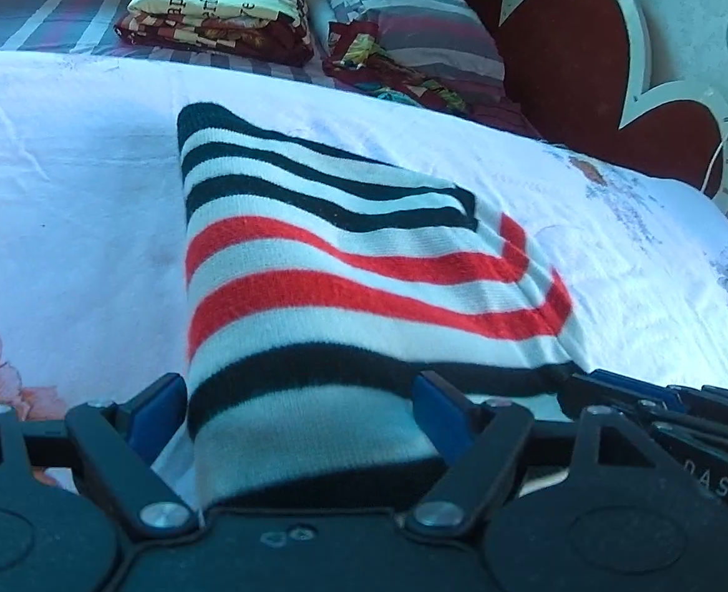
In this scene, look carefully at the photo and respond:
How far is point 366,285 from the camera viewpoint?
198 mm

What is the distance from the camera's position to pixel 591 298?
1.159ft

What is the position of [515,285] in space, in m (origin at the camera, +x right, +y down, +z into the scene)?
(0.087, -0.005, 0.257)

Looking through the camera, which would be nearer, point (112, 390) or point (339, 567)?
point (339, 567)

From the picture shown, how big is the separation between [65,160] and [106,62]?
0.165 m

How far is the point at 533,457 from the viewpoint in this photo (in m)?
0.094

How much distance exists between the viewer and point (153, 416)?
11.4 cm

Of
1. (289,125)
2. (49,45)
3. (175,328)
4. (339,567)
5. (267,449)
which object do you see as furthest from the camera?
(49,45)

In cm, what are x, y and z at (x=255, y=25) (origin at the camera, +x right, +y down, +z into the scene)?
(-24.9, -66.2, 97.7)

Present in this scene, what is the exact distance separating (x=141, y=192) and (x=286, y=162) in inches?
3.48

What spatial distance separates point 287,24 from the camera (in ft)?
3.307

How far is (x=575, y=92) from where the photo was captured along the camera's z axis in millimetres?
1220

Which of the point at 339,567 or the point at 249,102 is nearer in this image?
the point at 339,567

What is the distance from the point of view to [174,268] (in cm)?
22.0

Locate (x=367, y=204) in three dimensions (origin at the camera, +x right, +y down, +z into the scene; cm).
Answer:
(0.3, -5.3, 26.8)

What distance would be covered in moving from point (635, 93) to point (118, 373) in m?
1.350

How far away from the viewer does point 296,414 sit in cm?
14.0

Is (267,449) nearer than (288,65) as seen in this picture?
Yes

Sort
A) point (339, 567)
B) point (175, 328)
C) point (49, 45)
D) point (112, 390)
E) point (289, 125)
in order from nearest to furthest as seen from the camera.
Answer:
1. point (339, 567)
2. point (112, 390)
3. point (175, 328)
4. point (289, 125)
5. point (49, 45)

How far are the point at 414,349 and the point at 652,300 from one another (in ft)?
1.143

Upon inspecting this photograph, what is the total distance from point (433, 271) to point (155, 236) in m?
0.148

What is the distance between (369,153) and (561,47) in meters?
1.271

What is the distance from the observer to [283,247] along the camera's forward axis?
0.615ft
